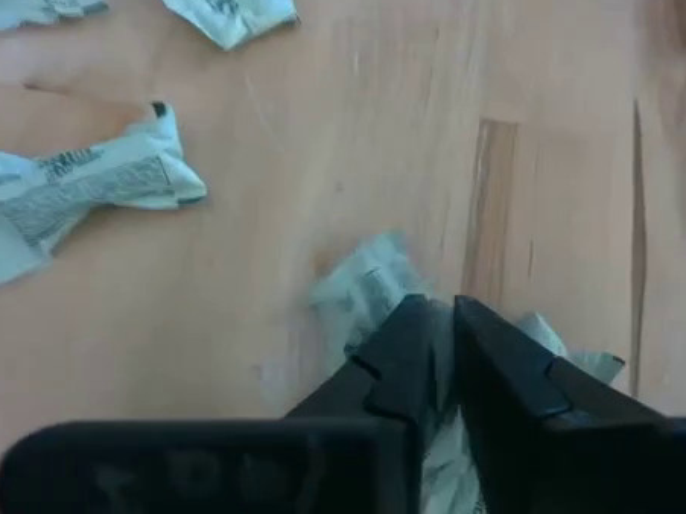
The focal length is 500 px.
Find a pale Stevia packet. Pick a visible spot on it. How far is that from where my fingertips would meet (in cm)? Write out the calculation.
Where the fingertips would meet: at (450, 323), depth ≈ 10.9 cm
Pale Stevia packet: at (235, 2), depth ≈ 13.3 cm
Forward = object depth - fingertip depth = 13.3 - 10.9 = 2.4 cm
Right of the fingertips ≈ -5.6 cm
Down from the fingertips ≈ -8.3 cm
Straight-line distance = √(forward² + right² + down²) = √(2.4² + (-5.6)² + (-8.3)²) = 10.3 cm
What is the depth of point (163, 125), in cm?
11.5
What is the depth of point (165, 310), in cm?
11.4
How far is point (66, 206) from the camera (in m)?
0.110
